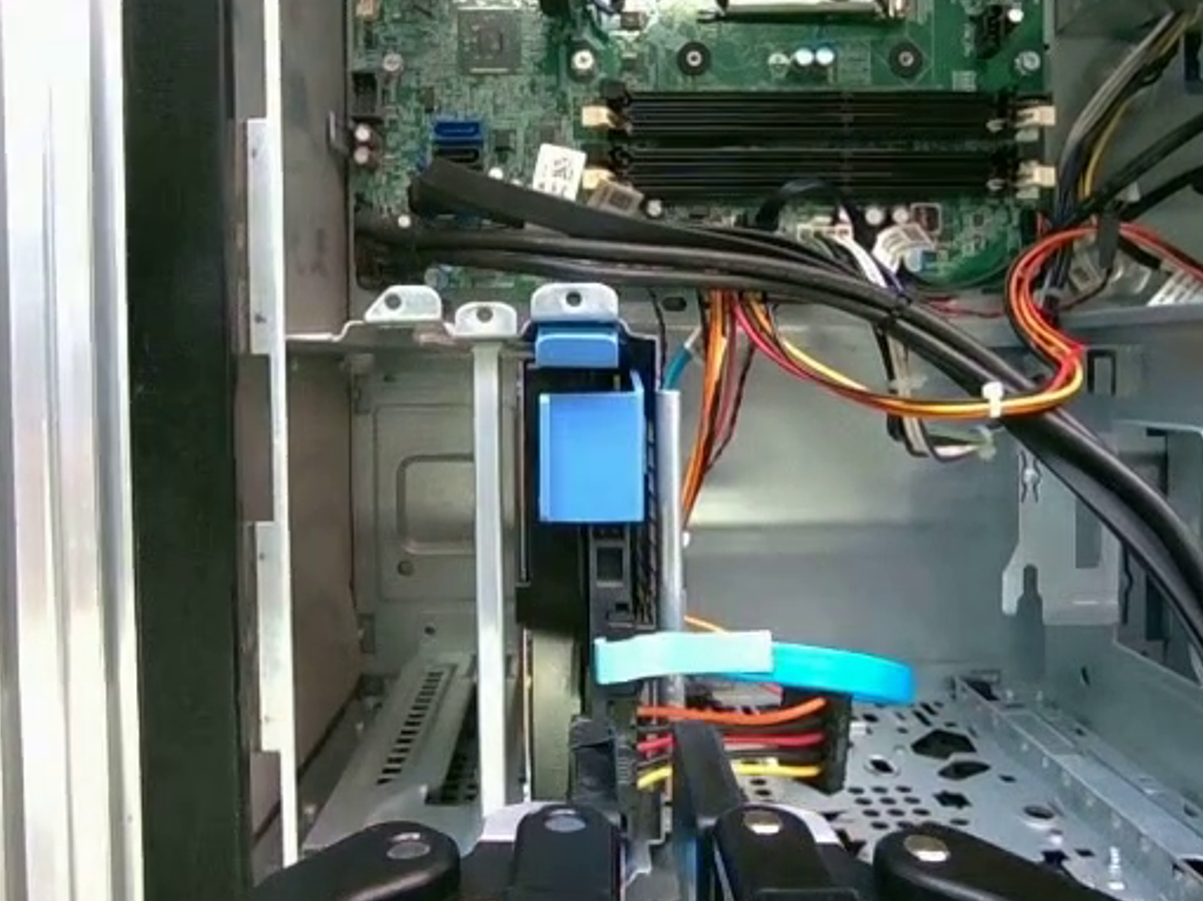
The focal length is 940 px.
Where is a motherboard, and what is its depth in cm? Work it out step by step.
Position in the image: (680, 15)
Endpoints: (352, 50), (1043, 50)
Span in pixels = 1043 - 352 = 691 px
Real span: about 24.4 cm
Depth = focal length * real span / span in pixels = 940 * 24.4 / 691 = 33.2 cm
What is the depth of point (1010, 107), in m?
0.317
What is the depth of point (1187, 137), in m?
0.315
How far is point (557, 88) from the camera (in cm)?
32.5
